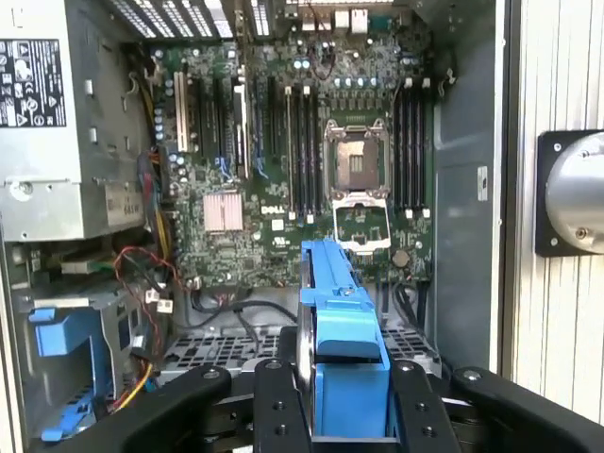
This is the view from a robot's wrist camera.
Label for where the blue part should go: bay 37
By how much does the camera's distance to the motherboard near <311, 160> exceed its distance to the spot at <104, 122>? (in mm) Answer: 105
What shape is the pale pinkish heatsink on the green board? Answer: Roughly square
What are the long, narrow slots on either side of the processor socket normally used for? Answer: Holding memory (RAM) modules
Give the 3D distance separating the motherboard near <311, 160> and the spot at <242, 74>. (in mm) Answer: 120
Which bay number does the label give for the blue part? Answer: Bay 37
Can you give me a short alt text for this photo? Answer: Gripper holding a blue part inside an open computer case
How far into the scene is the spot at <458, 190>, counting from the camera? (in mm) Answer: 381
